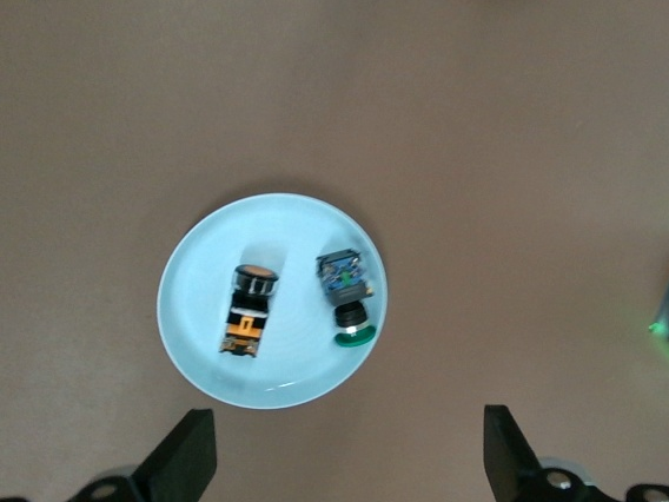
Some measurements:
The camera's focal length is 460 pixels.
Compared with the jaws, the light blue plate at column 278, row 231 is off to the left.
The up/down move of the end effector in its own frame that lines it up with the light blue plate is 5.3 cm up.
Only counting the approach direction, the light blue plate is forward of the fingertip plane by 22.1 cm.
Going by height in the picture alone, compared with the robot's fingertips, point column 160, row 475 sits lower.
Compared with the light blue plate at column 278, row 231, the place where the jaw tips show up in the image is lower.
